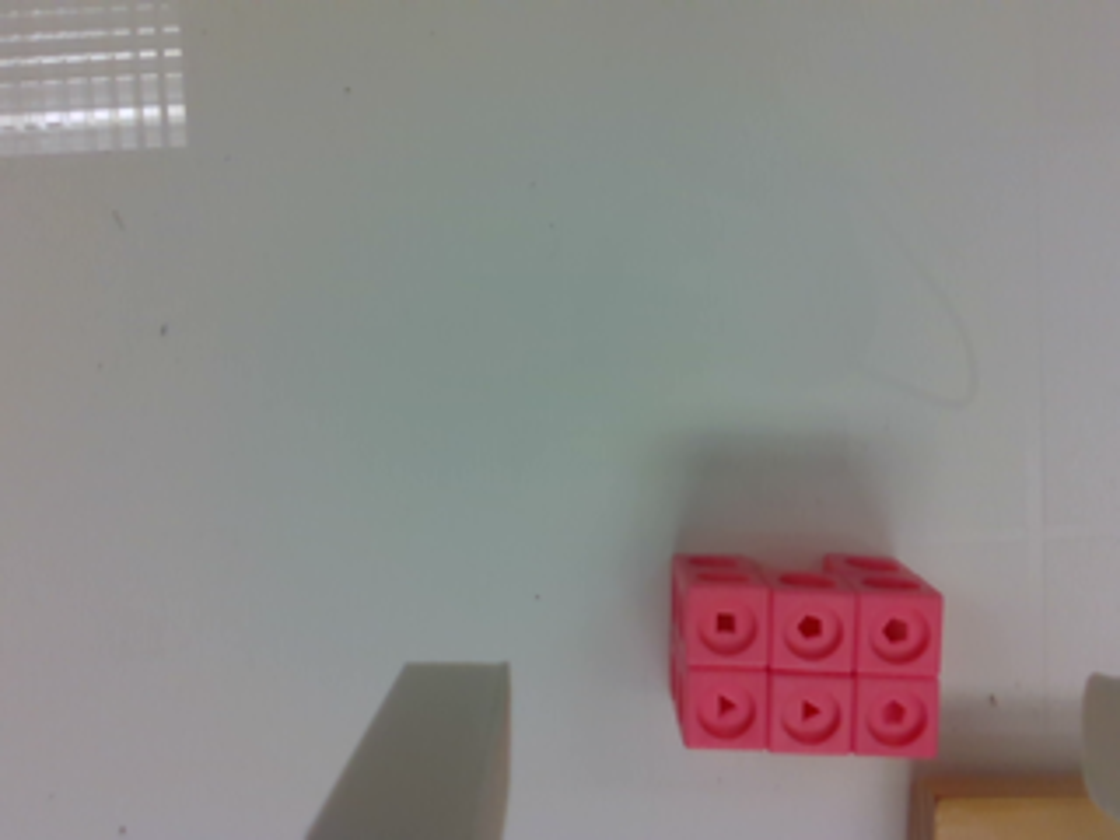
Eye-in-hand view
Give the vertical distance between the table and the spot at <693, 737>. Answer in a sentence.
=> Its height is 1.5 inches.
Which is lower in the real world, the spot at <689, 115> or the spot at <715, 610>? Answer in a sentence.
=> It's the spot at <689, 115>.
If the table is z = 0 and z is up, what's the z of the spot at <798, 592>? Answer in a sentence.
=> It's 1.4 inches up.
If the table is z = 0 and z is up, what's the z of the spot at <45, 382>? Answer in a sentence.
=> It's 0.0 inches up.
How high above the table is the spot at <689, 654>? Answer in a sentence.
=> It's 1.4 inches up.
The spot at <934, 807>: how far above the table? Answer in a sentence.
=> Its height is 0.6 inches.
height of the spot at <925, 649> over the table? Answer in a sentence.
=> Its height is 1.5 inches.
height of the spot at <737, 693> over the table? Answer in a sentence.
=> Its height is 1.4 inches.
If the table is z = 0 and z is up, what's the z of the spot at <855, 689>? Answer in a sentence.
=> It's 1.4 inches up.
